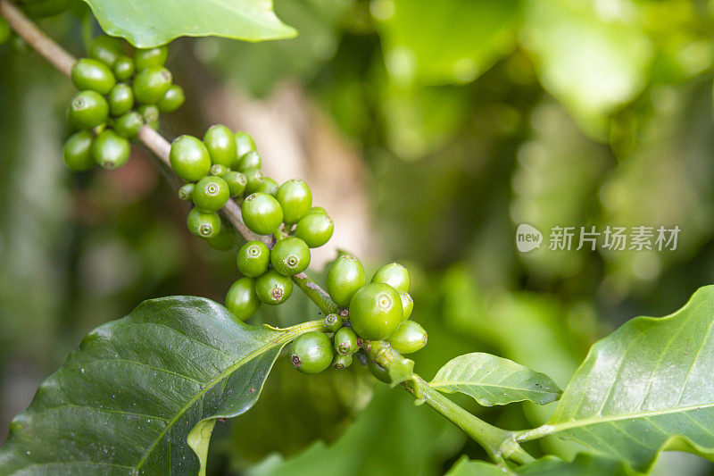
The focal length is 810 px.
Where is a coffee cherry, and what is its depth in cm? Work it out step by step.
Location: (376, 311)
Endpoints: (369, 339), (382, 283)
Apparent size = sqrt((382 - 369)^2 + (339 - 283)^2) = 57 px
Actual size: about 1.4 cm
Distance from the camera = focal length * actual size / apparent size = 810 * 1.4 / 57 = 19.9 cm
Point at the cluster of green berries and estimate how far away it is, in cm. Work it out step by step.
Location: (361, 321)
Endpoints: (301, 371), (408, 279)
Apparent size = sqrt((408 - 301)^2 + (371 - 279)^2) = 141 px
Actual size: about 3.5 cm
Distance from the camera = focal length * actual size / apparent size = 810 * 3.5 / 141 = 20.1 cm
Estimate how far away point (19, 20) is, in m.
0.27
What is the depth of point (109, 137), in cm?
24.9
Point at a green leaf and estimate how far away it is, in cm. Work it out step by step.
Location: (494, 380)
Endpoints: (437, 372), (560, 390)
Apparent size = sqrt((560 - 437)^2 + (390 - 372)^2) = 124 px
Actual size: about 3.2 cm
Distance from the camera = focal length * actual size / apparent size = 810 * 3.2 / 124 = 20.9 cm
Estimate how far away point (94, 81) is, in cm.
24.4
